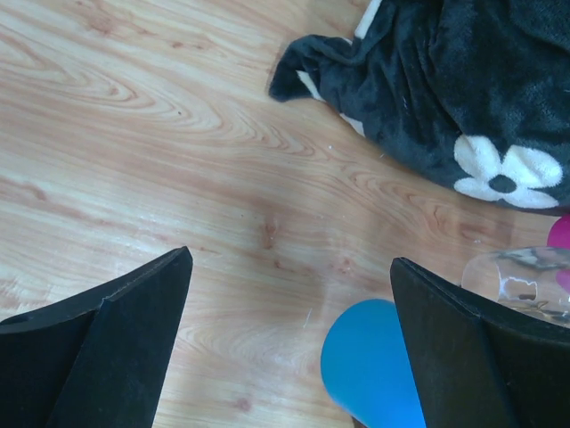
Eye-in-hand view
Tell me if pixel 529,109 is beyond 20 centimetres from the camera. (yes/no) yes
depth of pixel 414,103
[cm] 29.7 centimetres
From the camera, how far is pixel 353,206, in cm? 38.6 centimetres
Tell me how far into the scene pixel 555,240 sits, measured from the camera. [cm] 33.2 centimetres
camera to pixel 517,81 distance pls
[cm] 23.2 centimetres
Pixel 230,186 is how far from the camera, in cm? 35.0 centimetres
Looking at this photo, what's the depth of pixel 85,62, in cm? 31.9 centimetres
